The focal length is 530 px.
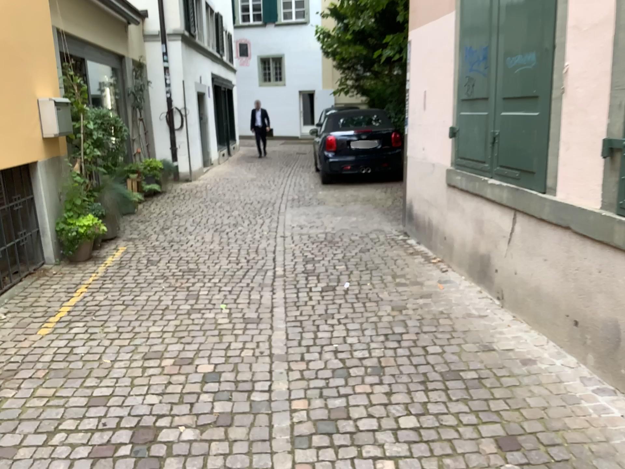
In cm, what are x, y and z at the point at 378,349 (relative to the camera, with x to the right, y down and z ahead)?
(43, 69, 319)

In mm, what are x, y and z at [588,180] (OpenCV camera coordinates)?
(1475, -283, 2754)

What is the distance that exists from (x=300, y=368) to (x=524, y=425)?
1195mm

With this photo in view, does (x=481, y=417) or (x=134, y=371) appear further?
(x=134, y=371)

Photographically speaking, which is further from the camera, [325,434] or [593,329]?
[593,329]

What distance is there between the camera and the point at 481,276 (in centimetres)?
408

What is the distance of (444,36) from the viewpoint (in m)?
4.50

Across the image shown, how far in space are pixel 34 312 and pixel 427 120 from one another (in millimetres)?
3694

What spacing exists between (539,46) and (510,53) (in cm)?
34

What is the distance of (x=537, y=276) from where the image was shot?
3264 mm

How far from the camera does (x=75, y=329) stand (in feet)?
11.6

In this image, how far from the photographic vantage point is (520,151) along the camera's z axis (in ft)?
11.2

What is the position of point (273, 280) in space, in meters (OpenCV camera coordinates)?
(-0.29, 0.40, 4.53)

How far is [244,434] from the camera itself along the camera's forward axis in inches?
94.3

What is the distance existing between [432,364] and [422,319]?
624 millimetres

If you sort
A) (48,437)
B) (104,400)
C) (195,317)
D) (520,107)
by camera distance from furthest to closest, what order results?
(195,317)
(520,107)
(104,400)
(48,437)

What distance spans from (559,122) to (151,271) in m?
3.56

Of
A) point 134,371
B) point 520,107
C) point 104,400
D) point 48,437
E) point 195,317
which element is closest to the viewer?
point 48,437

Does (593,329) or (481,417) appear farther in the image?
(593,329)

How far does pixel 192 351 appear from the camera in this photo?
321cm

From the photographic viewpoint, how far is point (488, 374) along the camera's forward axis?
283 centimetres

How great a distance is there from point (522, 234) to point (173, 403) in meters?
2.38

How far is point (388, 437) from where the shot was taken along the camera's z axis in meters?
2.35
